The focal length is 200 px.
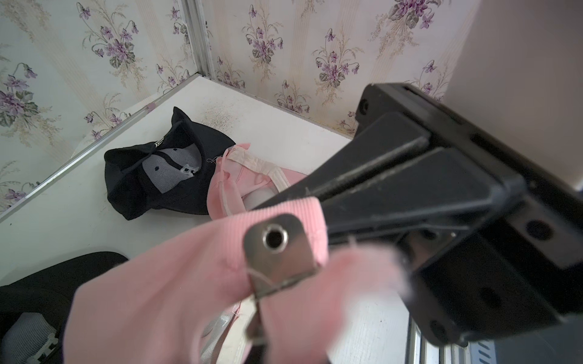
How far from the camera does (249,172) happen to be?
0.450 metres

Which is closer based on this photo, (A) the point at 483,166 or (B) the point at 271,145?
(A) the point at 483,166

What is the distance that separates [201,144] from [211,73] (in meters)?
0.396

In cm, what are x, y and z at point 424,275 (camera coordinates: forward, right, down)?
(8.7, 5.8, 3.8)

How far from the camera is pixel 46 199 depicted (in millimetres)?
391

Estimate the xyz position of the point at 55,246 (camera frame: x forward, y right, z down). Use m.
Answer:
(0.349, -0.398, 0.107)

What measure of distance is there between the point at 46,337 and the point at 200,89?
0.571m

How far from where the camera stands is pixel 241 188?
1.396 ft

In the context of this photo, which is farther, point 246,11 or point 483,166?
point 246,11

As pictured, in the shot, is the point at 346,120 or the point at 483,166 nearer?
the point at 483,166

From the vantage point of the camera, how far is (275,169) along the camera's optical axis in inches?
16.95

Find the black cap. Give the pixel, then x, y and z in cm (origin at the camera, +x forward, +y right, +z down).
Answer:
(151, 176), at (41.6, -27.7, -0.5)

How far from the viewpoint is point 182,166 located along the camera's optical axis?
0.451 meters

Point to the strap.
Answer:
(189, 267)

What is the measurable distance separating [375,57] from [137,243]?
61.8 cm

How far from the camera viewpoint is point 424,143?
0.236 feet

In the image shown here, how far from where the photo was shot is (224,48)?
634 mm

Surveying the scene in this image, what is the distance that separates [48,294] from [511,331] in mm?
474

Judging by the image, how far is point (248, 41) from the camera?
586mm

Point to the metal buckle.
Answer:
(277, 252)
